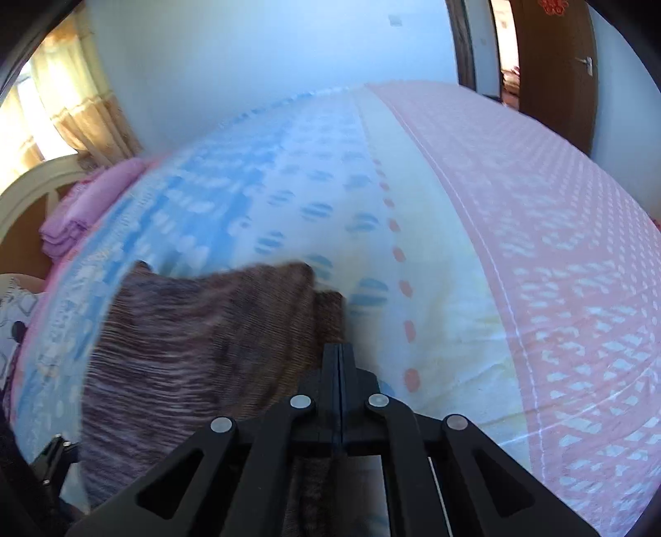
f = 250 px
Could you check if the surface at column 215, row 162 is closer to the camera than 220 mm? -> No
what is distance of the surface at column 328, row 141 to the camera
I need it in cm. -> That's 35.7 cm.
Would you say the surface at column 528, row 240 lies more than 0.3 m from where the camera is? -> No
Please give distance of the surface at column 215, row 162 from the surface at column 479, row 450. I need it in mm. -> Somewhere around 610 mm.
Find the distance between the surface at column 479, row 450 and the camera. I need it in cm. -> Looks like 5.0 cm.
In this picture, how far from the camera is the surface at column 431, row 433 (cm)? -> 6.4 cm or so.
